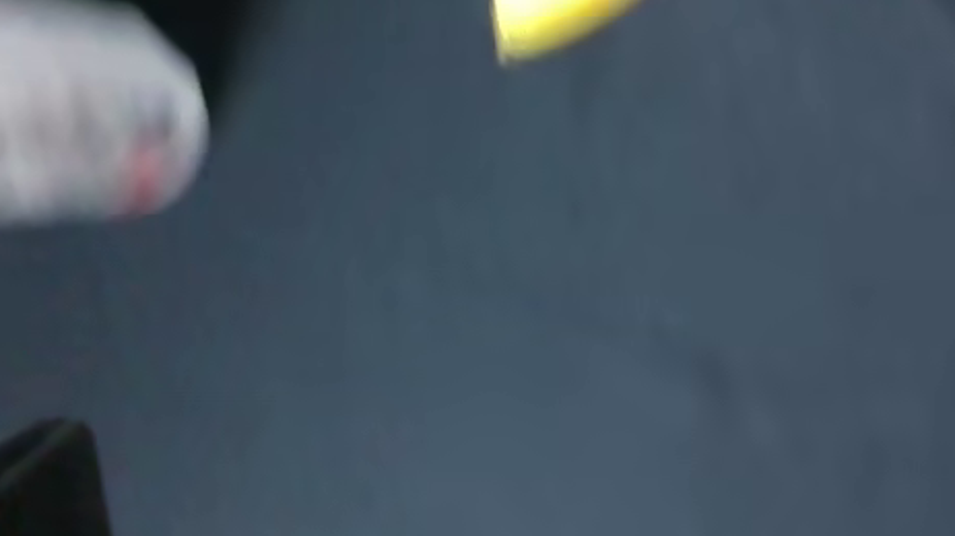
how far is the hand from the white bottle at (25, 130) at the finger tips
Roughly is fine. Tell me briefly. The separation between the fingertips and the white bottle at (25, 130) measures 26 cm.
